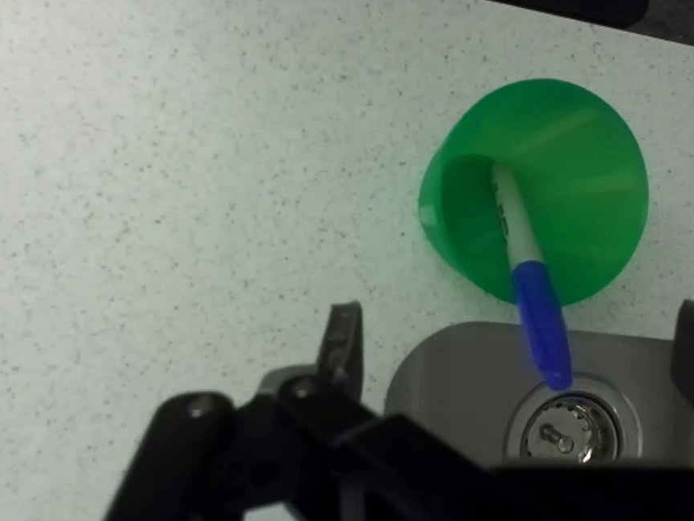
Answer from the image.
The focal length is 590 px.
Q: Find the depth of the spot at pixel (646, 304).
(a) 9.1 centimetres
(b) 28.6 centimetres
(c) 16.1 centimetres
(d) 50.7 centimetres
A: b
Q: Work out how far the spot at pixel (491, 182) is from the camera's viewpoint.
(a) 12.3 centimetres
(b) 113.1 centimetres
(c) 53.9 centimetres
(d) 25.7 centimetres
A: d
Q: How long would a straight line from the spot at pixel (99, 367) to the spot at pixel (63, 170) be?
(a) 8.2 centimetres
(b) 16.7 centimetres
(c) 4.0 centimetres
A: a
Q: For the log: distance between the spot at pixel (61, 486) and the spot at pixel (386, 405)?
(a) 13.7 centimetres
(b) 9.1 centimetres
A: a
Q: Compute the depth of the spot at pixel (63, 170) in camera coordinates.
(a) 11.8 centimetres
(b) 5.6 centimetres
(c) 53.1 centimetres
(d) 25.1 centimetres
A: d
